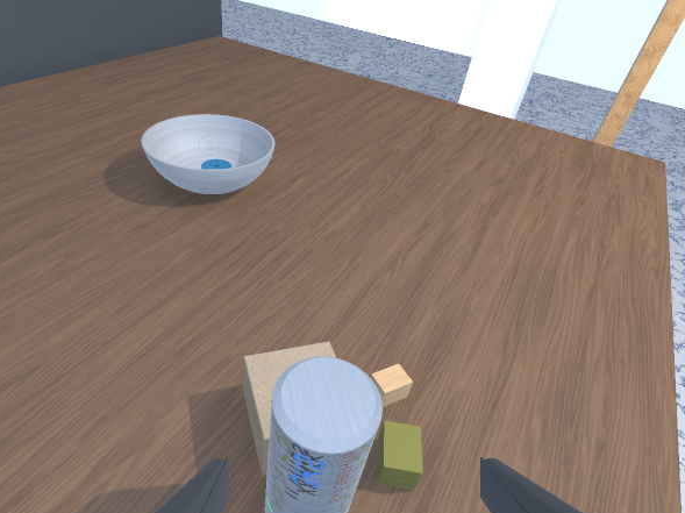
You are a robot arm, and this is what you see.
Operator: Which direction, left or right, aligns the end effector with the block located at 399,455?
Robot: Right
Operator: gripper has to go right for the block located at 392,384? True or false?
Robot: True
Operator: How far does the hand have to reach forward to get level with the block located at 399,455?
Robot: Approx. 6.6 inches
